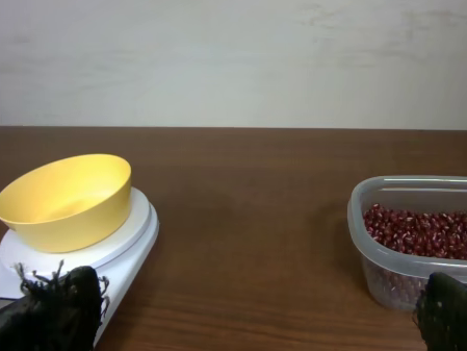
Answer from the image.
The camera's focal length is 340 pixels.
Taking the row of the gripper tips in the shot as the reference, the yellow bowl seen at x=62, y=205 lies above it.
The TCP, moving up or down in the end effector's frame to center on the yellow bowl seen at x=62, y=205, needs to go 0.122 m down.
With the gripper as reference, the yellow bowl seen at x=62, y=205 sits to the left.
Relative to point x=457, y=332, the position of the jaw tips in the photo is higher.
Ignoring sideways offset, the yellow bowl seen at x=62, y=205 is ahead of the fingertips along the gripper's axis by 0.238 m.
